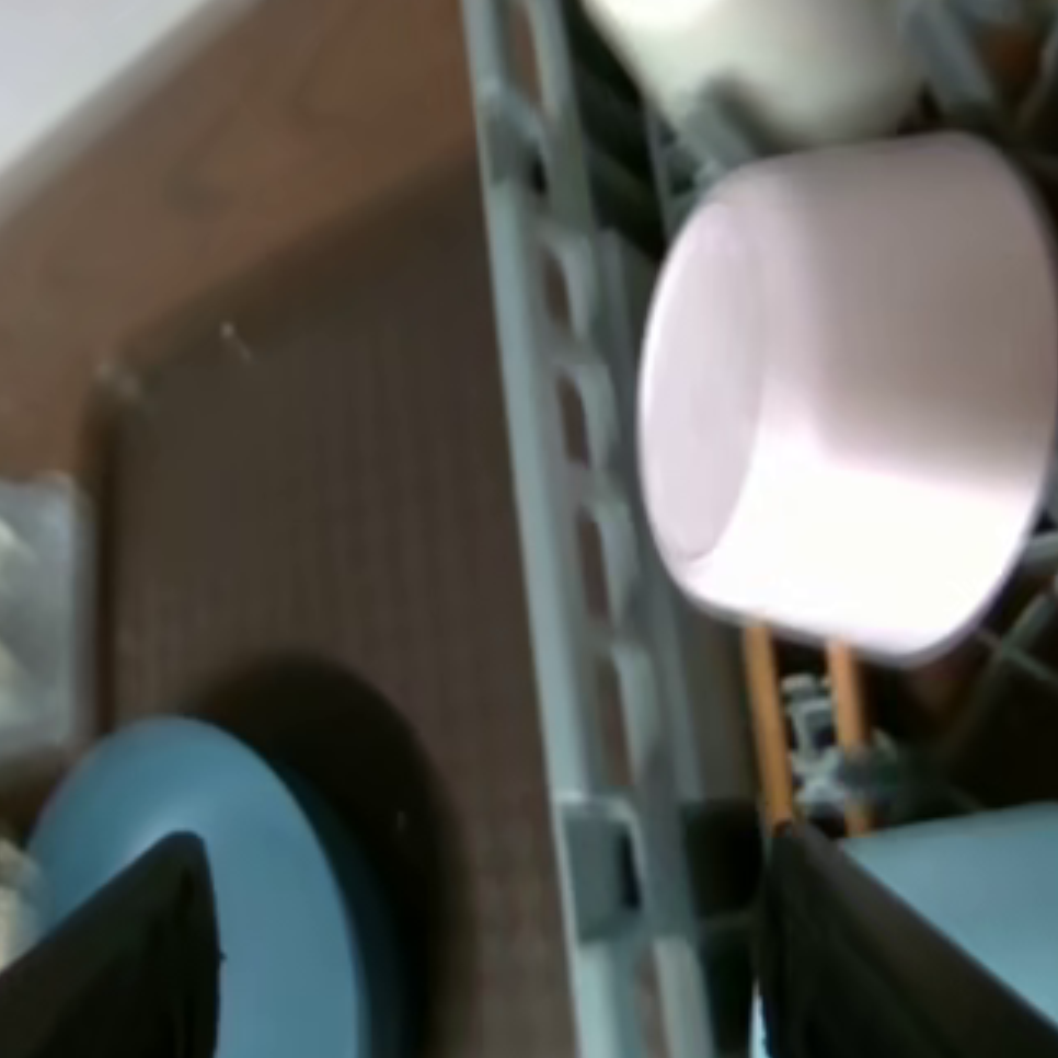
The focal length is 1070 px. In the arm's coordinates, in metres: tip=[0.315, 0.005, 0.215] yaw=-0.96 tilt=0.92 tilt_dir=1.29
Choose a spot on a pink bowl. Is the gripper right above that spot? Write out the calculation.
Pink bowl: at (855, 389)
Spot straight below the gripper: (1042, 840)
Offset right in the picture ≈ 0.002 m
Offset up in the picture ≈ 0.082 m
Picture right, in the arm's axes = (cos(yaw), sin(yaw)) = (cos(-0.96), sin(-0.96)) = (0.574, -0.819)
Picture up, in the arm's axes = (-sin(yaw), cos(yaw)) = (0.819, 0.574)
Move = offset right × picture right + offset up × picture up = 0.002 × (0.574, -0.819) + 0.082 × (0.819, 0.574) = (0.068, 0.045) m
New position = tip + move = (0.315, 0.005) + (0.068, 0.045) = (0.383, 0.050) m
Distance to move = √(0.068² + 0.045²) = 0.082 m
Lined up (within 0.02 m)? 0.082 ≥ 0.02, so no
